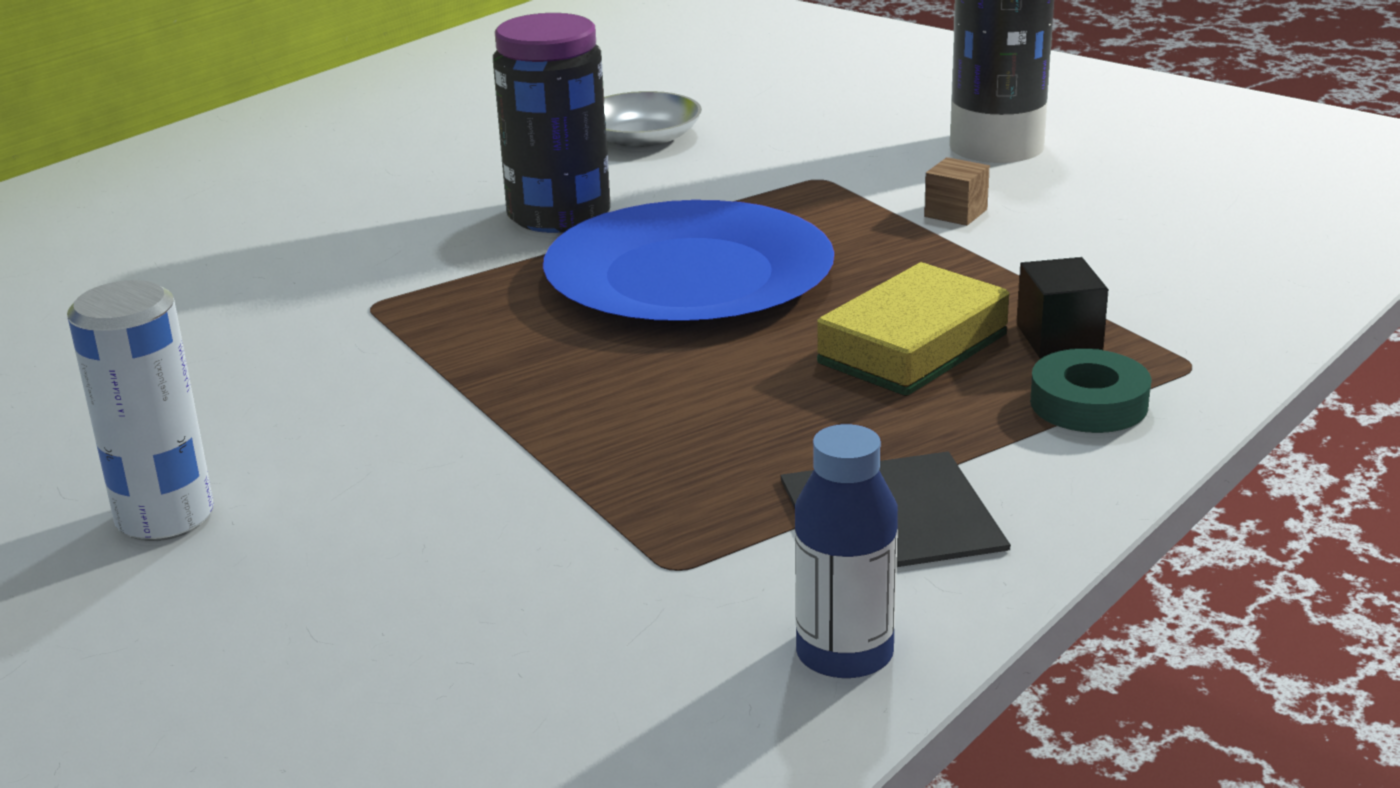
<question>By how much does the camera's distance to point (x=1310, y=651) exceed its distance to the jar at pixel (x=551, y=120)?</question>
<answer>2.1 ft.</answer>
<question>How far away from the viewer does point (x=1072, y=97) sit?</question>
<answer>5.0 ft.</answer>
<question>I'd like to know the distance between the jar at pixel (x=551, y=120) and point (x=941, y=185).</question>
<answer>0.9 ft.</answer>
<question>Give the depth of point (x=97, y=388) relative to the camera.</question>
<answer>3.0 ft.</answer>
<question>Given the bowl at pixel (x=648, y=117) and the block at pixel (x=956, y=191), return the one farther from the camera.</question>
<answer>The bowl.</answer>
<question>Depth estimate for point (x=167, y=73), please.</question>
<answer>5.0 ft.</answer>
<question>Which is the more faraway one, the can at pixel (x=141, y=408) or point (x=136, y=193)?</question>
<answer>Point (x=136, y=193).</answer>
